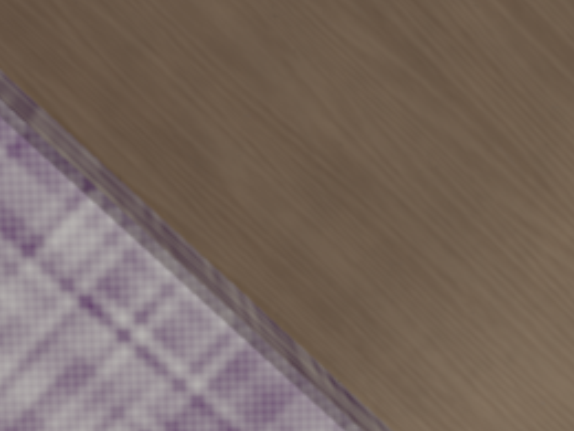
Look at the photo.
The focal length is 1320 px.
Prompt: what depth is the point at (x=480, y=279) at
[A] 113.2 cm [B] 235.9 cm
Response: A

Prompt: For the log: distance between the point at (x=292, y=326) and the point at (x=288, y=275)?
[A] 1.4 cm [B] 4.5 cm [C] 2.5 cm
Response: B

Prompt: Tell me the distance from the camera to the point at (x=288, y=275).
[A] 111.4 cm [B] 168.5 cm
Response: A

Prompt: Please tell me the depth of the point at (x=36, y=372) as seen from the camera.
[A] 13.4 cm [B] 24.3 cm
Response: B

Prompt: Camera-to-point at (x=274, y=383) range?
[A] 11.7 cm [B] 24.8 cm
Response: B

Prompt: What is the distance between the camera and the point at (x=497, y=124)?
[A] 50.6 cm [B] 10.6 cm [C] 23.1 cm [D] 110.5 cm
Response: D

